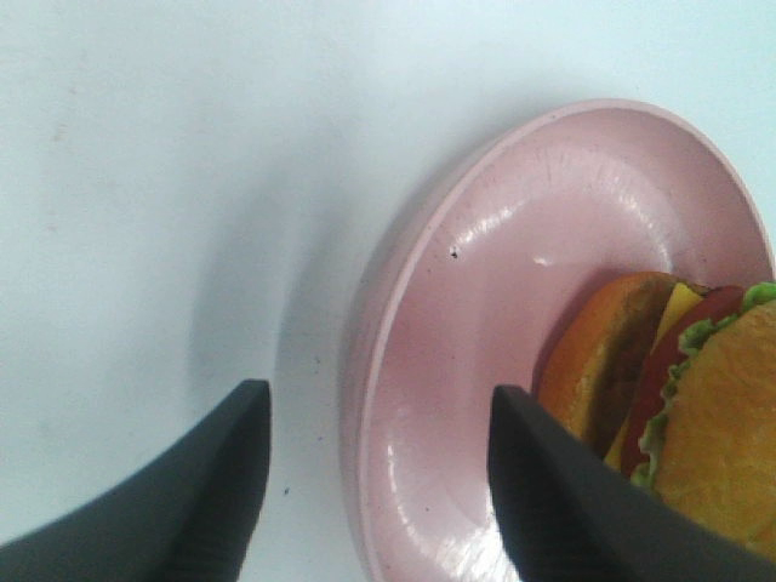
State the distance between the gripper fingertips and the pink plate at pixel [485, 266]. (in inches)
approx 3.5 in
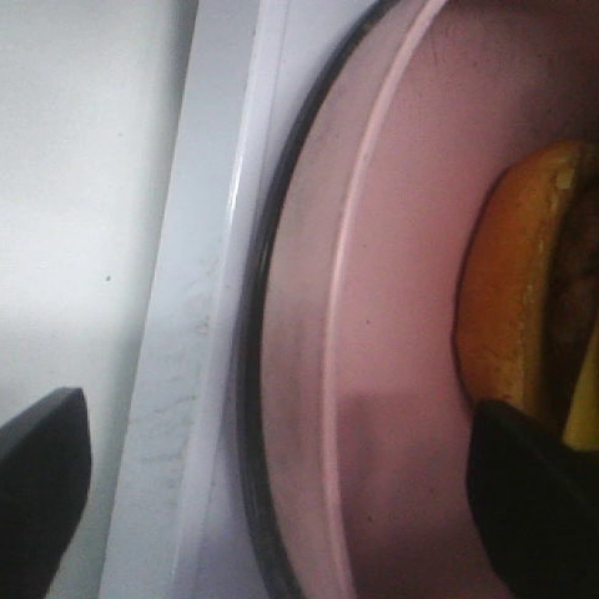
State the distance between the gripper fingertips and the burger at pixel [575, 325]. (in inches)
approx 3.3 in
